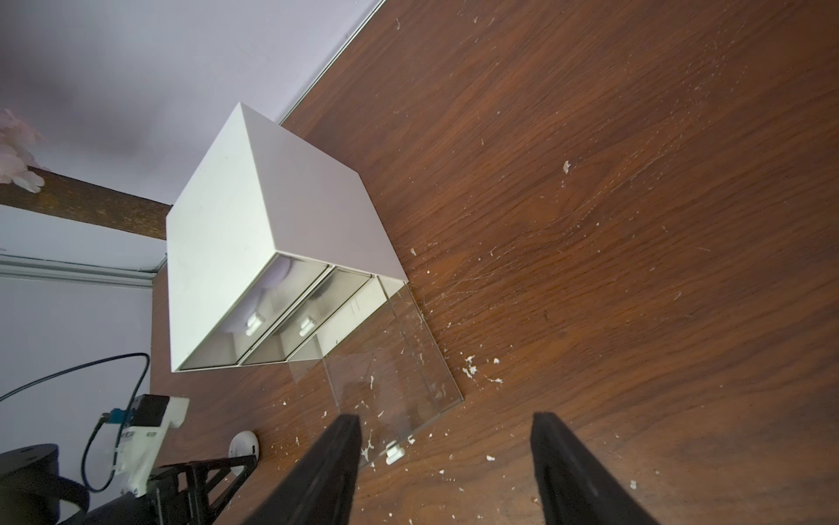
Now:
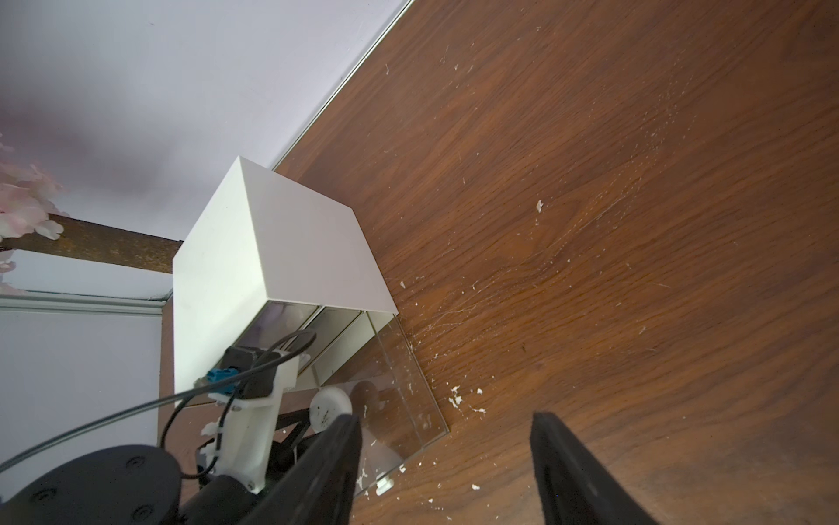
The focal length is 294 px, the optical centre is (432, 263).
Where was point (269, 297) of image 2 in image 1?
[277, 249]
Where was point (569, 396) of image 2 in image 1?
[595, 364]
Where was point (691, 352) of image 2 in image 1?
[731, 318]
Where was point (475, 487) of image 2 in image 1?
[490, 458]
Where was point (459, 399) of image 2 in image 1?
[474, 369]
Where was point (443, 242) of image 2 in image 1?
[458, 207]
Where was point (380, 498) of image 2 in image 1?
[388, 469]
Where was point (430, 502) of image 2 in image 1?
[441, 473]
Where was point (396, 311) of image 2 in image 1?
[406, 279]
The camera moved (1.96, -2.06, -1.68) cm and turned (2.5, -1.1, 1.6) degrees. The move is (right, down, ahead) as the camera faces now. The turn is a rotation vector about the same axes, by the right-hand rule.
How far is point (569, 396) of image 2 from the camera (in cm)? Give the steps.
In image 1: (595, 364)
Lens distortion: small, but non-square pixels can throw off triangulation
Depth ≈ 22.7 cm
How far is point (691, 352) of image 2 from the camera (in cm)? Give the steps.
In image 1: (731, 318)
Lens distortion: small
Without the rotation = (731, 318) rotated by (-2.5, 1.1, -1.6) degrees = (747, 324)
Shift in x = 747 − 691 = 56 px
Pixels from centre = 747 − 432 = 315 px
Depth = (focal length × move right − pixels from centre × move ahead) / shift = (294 × 1.96 − 315 × (-1.68)) / 56 = (576.24 − (-529.2)) / 56 = 1105.44 / 56 = 19.7 cm
